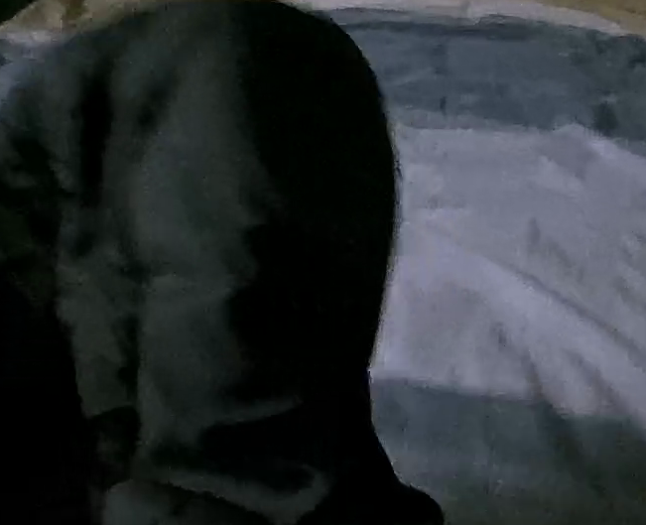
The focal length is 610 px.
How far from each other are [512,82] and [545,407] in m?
0.416

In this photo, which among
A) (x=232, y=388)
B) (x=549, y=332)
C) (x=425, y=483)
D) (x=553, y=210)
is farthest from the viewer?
(x=553, y=210)

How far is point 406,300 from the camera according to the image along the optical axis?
1.306ft

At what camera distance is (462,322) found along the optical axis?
1.230 ft

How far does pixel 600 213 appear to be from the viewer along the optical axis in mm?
437

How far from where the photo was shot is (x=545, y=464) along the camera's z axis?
288 millimetres

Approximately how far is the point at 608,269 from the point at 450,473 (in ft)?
0.633

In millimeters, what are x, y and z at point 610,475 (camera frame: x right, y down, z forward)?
(150, 100, 273)

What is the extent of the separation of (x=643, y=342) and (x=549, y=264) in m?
0.089

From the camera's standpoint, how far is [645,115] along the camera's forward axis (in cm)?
55.1

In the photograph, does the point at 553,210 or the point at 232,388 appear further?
the point at 553,210

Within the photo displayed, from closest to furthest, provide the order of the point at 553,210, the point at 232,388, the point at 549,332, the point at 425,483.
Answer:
the point at 232,388 < the point at 425,483 < the point at 549,332 < the point at 553,210

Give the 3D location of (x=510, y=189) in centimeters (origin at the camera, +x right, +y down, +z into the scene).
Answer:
(15.0, -6.2, 47.5)

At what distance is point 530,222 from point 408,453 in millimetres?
215

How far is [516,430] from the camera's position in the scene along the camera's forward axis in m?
0.308

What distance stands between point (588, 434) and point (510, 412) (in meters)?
0.046

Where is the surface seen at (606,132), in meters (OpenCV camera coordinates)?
(0.268, -0.131, 0.529)

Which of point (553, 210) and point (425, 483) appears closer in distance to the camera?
point (425, 483)

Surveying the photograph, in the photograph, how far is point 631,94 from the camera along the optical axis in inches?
23.17

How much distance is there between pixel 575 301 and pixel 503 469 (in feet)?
0.442

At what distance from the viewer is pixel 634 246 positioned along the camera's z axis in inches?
15.89

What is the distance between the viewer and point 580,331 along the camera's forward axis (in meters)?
0.351
